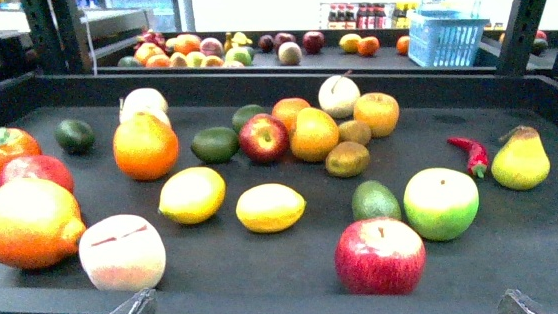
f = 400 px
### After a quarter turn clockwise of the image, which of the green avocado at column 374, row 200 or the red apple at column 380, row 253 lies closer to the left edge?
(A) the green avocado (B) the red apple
(B) the red apple

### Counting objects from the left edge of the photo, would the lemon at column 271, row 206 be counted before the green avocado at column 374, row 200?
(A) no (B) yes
(B) yes

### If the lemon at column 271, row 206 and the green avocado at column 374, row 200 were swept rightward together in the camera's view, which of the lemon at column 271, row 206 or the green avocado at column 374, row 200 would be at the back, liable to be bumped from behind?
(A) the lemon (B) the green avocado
(A) the lemon

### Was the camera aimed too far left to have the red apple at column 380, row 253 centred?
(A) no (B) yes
(B) yes

